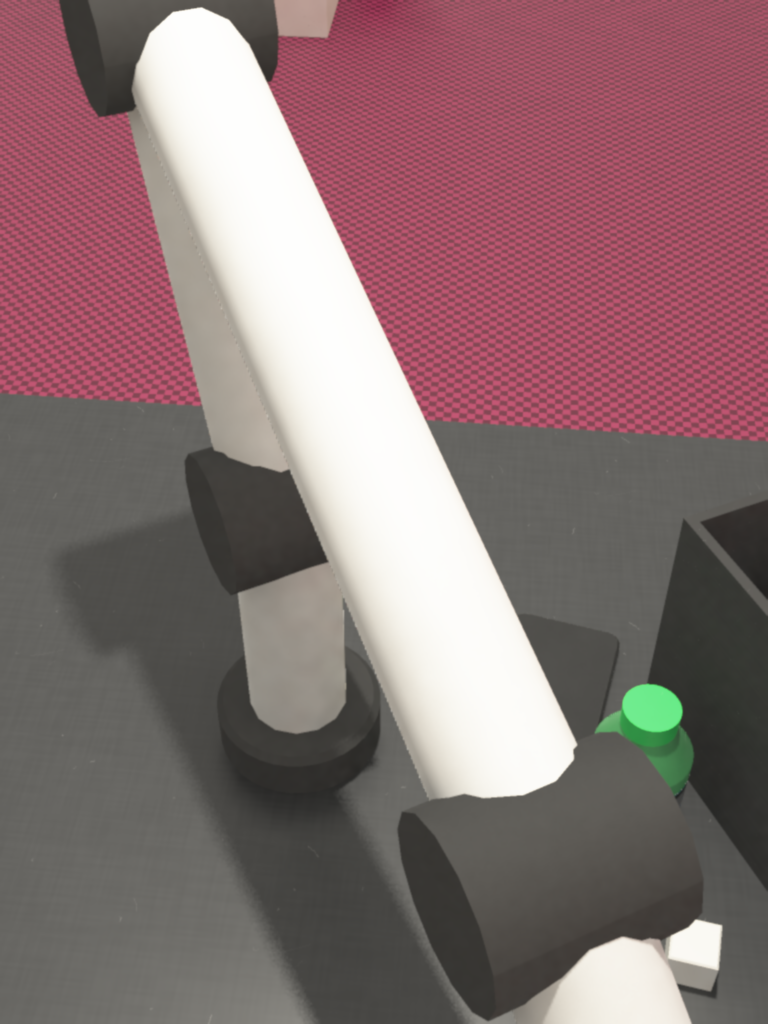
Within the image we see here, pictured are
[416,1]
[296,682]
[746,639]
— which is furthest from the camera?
[416,1]

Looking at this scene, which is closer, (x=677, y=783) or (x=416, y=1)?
(x=677, y=783)

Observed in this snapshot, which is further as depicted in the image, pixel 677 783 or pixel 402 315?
pixel 402 315

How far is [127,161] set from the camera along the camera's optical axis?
2967mm

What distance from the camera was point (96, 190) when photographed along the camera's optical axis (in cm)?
287.7

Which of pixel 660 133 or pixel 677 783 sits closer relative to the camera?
pixel 677 783

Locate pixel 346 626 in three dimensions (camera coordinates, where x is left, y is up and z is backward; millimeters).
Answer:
(25, -75, -866)

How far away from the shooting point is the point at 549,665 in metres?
0.83

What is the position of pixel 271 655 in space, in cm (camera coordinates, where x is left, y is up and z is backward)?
(6.1, -7.8, -71.6)

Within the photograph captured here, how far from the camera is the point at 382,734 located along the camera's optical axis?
0.80 metres

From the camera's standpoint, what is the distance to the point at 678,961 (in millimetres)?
673

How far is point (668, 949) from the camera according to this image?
2.237 feet

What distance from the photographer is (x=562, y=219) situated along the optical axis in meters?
2.79

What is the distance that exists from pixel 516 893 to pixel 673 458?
611 mm

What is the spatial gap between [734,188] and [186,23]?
8.261 feet

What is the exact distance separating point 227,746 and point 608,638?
254 millimetres

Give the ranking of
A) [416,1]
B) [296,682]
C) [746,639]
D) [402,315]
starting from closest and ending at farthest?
1. [746,639]
2. [296,682]
3. [402,315]
4. [416,1]

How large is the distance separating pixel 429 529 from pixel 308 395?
0.07m

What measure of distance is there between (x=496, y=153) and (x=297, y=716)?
2.45 metres

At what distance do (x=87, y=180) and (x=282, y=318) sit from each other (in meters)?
2.56

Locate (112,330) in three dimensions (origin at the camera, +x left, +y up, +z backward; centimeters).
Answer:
(51.8, 34.7, -250.9)

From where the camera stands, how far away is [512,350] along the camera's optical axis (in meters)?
2.46

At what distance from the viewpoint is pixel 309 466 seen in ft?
1.64
